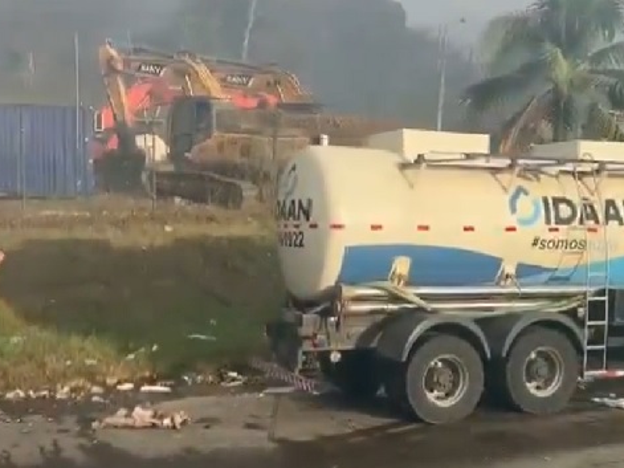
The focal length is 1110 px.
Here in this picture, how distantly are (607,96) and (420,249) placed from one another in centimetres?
1202

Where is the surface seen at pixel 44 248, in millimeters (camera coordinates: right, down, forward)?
(-4399, 240, 18391)

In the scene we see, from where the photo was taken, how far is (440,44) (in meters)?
62.0

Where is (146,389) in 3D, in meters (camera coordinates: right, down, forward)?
(-1.84, 1.73, 12.39)

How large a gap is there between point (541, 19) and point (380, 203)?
1245 centimetres

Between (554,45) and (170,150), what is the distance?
12.9m

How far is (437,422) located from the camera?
10.5m

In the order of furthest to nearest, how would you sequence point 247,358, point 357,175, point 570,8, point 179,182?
point 179,182 > point 570,8 > point 247,358 > point 357,175

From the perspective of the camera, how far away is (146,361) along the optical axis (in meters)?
13.5

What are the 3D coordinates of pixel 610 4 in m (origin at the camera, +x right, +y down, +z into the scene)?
(5.85, -4.50, 21.50)

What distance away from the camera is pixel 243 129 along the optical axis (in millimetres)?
31100

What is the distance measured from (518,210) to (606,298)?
1416mm

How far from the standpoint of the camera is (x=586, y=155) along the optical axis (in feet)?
39.7

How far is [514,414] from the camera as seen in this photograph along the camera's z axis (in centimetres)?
1101

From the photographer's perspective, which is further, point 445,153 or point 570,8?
point 570,8

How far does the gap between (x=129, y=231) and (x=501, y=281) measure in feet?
33.4

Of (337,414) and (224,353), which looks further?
(224,353)

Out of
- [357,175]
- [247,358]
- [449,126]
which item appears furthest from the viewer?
[449,126]

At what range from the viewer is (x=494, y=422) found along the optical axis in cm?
1065

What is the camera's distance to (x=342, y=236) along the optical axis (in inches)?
417

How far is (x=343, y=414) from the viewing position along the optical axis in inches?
436

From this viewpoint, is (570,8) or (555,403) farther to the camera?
(570,8)

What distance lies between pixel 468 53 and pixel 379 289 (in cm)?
4517
